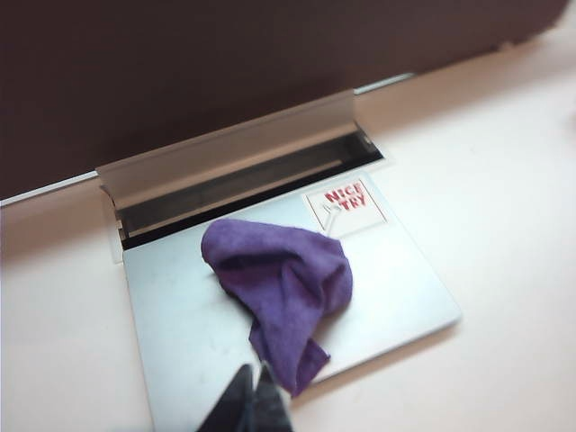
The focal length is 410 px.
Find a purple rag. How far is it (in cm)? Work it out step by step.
Pixel: (289, 274)
Edges: (251, 310), (345, 257)
Span in pixels = sqrt((345 - 251)**2 + (310 - 257)**2) = 108 px
Real span ~ 10.1 cm
Distance = focal length * real span / span in pixels = 410 * 10.1 / 108 = 38.3 cm
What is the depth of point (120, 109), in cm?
49.4
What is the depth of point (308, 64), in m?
0.555
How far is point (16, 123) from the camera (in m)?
0.457
